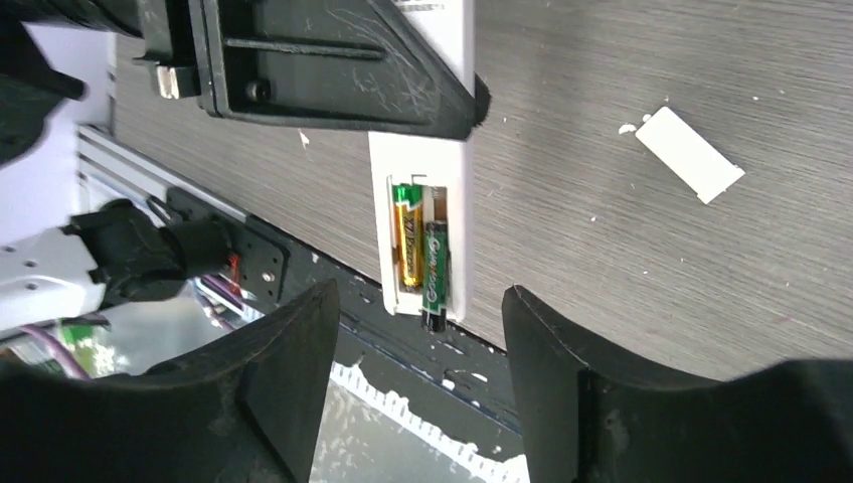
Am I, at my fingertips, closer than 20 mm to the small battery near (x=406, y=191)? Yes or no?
no
